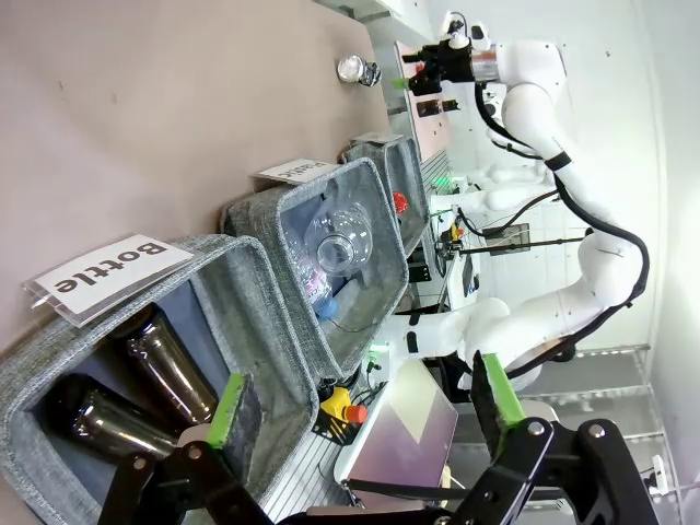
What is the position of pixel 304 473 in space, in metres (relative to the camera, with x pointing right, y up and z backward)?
(-0.096, -0.432, -0.760)

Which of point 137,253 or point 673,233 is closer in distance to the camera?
point 137,253

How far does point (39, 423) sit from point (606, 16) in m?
3.845

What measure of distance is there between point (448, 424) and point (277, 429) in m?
1.049

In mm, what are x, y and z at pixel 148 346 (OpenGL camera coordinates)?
(-160, -61, -283)

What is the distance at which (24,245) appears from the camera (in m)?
0.219

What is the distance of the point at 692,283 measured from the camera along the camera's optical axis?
7.644 ft

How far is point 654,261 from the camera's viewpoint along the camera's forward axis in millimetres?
2818

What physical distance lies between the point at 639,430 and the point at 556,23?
3.617 meters

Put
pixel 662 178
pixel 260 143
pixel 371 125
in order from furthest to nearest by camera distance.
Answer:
1. pixel 662 178
2. pixel 371 125
3. pixel 260 143

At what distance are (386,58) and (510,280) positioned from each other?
89.14 inches

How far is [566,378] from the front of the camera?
3401 millimetres

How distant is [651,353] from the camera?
10.161ft

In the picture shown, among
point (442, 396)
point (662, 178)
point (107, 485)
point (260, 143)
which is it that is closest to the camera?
point (107, 485)

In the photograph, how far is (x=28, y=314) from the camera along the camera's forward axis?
21.9 cm

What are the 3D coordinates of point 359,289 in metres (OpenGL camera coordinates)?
(0.016, -0.035, -0.677)

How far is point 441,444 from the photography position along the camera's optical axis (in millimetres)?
1206

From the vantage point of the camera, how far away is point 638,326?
306.1cm

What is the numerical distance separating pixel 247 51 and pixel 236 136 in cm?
13.5

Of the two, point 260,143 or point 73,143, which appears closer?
point 73,143

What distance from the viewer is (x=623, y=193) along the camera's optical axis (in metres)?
2.762

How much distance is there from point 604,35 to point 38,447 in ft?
12.438

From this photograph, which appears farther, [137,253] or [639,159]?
[639,159]
